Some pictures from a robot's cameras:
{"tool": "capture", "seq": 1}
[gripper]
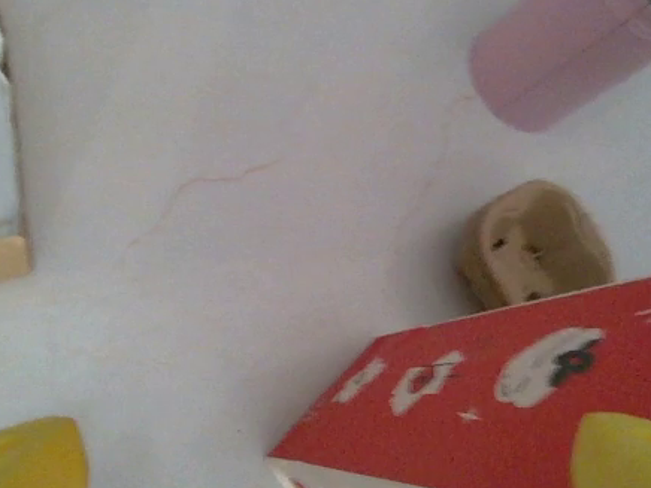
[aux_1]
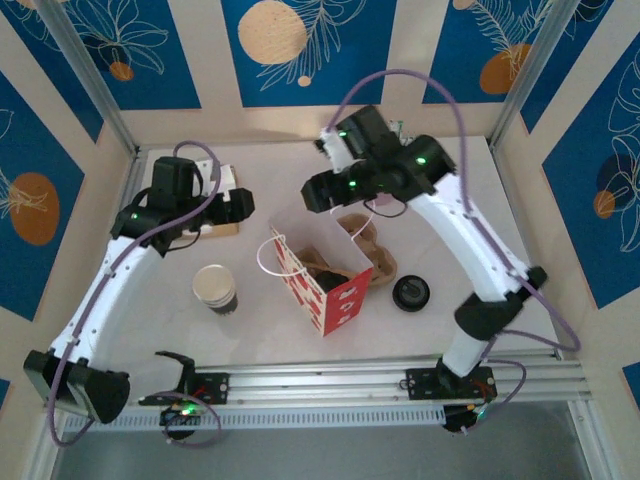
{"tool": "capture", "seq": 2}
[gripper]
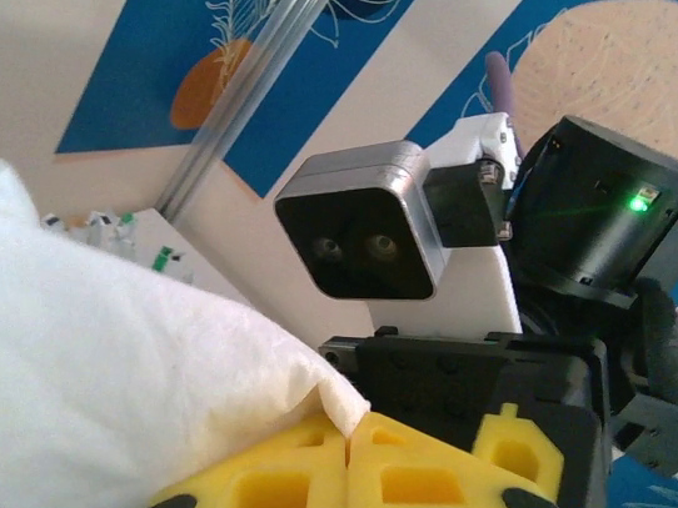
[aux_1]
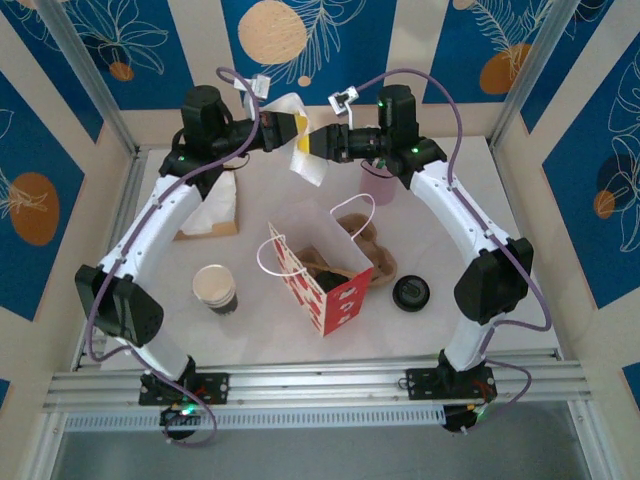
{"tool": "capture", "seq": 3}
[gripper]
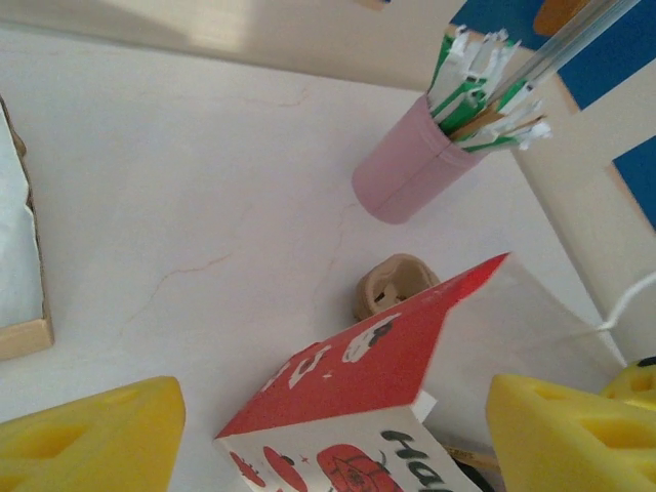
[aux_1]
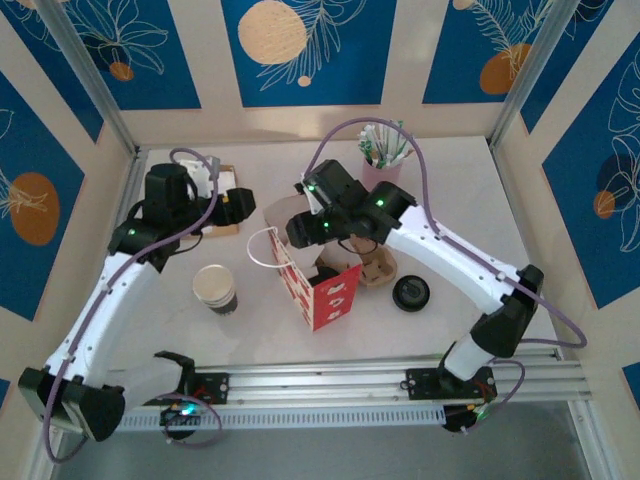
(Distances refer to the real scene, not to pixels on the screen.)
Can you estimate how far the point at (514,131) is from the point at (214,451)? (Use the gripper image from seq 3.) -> 41.4 centimeters
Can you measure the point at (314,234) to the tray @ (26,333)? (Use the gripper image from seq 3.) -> 29.4 centimeters
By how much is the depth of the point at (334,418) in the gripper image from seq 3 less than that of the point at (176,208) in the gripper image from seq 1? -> 19.7 centimeters
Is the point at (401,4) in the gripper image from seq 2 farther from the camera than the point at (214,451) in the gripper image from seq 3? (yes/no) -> yes
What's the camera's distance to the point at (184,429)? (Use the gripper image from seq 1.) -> 33.9 centimeters
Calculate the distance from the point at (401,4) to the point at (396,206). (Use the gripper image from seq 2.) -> 63.5 centimeters
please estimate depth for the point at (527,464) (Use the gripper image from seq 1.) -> 16.8 centimeters
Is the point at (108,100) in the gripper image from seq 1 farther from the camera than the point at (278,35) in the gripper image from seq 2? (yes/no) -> no
